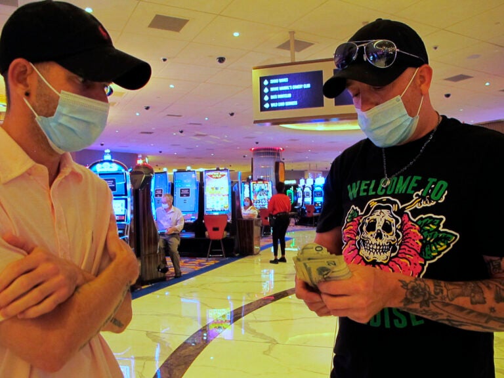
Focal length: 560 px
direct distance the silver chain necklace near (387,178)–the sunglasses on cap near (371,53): 24.9 cm
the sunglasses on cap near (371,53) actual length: 17.3 cm
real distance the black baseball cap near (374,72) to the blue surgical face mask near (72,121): 58.4 cm
